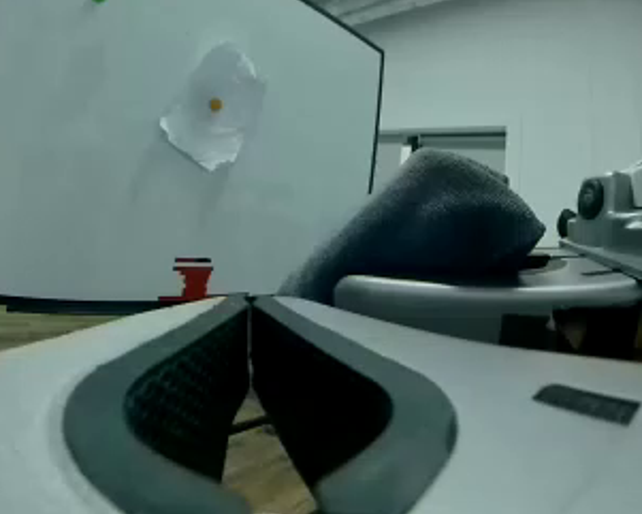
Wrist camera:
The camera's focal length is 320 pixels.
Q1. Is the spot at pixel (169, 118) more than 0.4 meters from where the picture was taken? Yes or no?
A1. Yes.

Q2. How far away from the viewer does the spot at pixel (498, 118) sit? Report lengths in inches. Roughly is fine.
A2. 82 inches, roughly.

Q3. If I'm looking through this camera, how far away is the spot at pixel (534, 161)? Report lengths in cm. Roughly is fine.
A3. Around 198 centimeters.

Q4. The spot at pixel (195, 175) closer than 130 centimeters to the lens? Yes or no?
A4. Yes.

